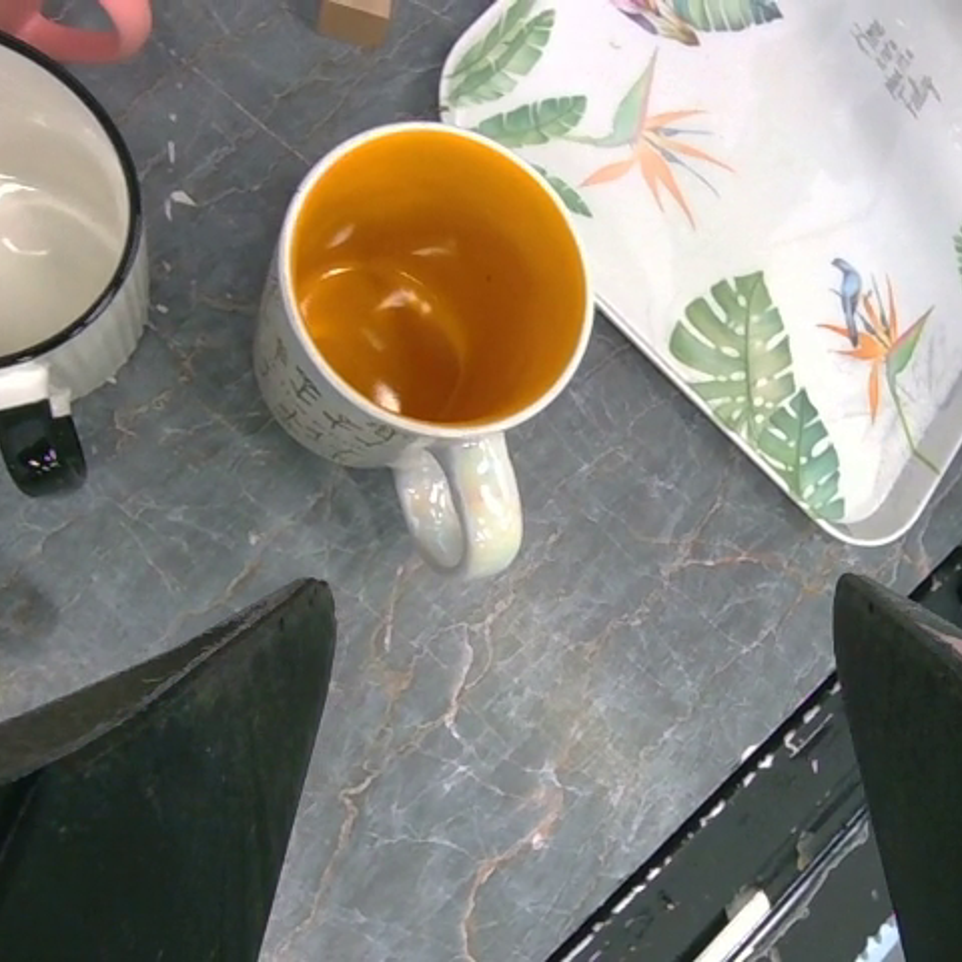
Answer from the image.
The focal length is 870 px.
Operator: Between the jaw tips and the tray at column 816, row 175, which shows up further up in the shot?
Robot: In the shot, the tray at column 816, row 175 appears further up.
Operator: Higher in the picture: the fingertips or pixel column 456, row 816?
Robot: The fingertips are higher in the picture.
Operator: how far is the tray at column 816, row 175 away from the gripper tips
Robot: Something like 0.353 meters.
